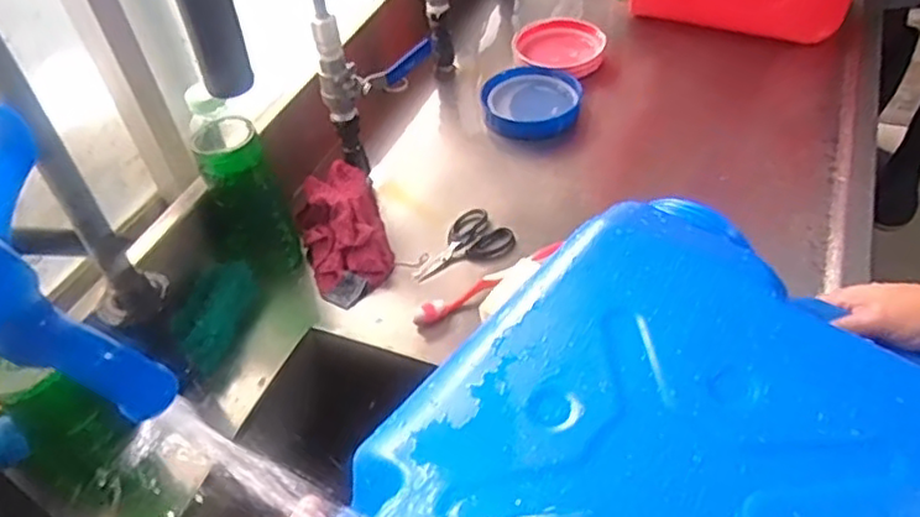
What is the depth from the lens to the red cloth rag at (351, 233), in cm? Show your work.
Edge pixels: (311, 175), (352, 306)
Physical size parallel to the image plane ≈ 14.2 cm
Apparent size = sqrt((352 - 311)^2 + (306 - 175)^2) = 137 px
Focal length ≈ 720 px
Depth = focal length * physical size / apparent size = 720 * 14.2 / 137 = 74.6 cm
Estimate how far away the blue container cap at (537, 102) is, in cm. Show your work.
Edge pixels: (480, 100), (582, 100)
Physical size parallel to the image plane ≈ 12.6 cm
Apparent size = 582 - 480 = 102 px
Depth = focal length * physical size / apparent size = 720 * 12.6 / 102 = 88.9 cm
